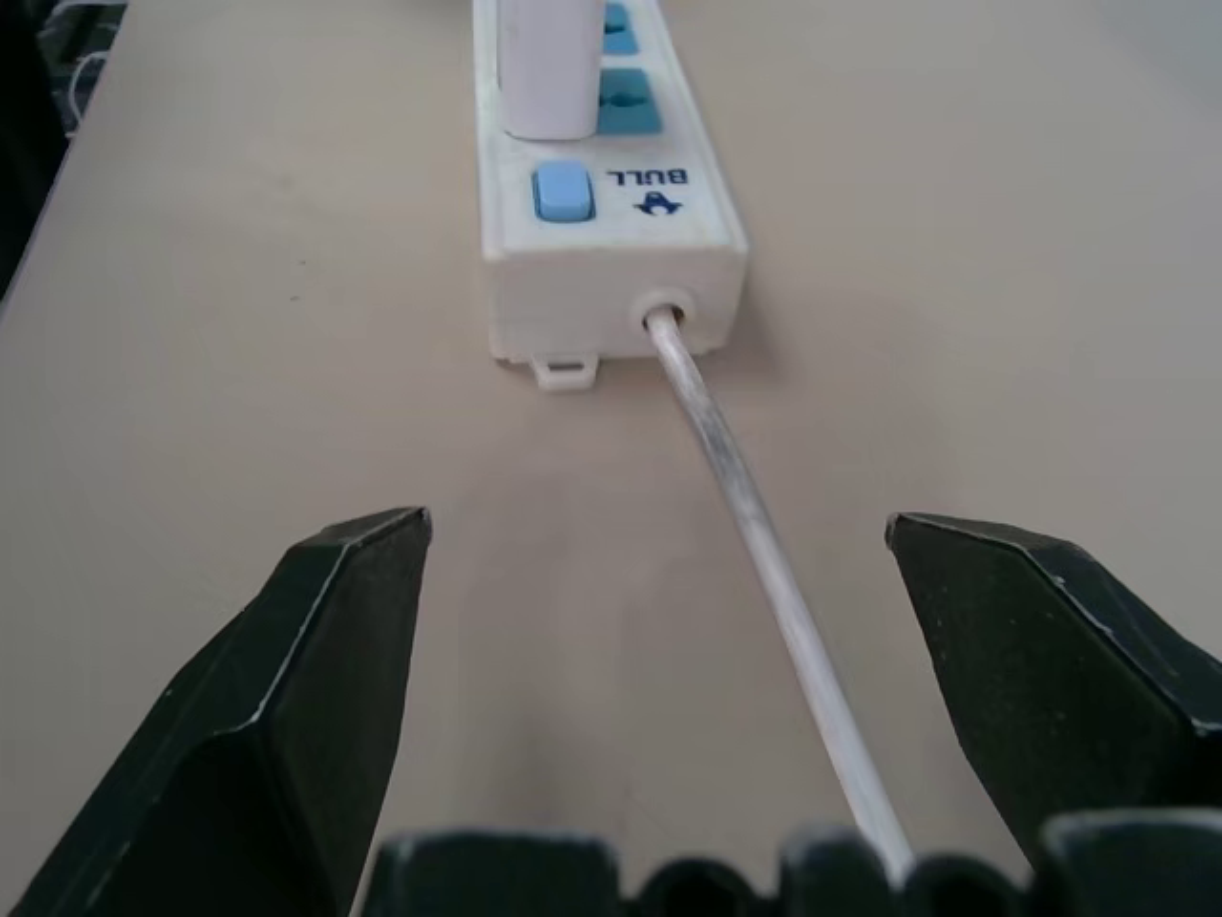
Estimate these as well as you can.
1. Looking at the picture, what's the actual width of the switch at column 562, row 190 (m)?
The span of the switch at column 562, row 190 from edge to edge is 0.014 meters.
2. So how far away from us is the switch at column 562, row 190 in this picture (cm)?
In this image, the depth of the switch at column 562, row 190 is roughly 17.3 centimeters.
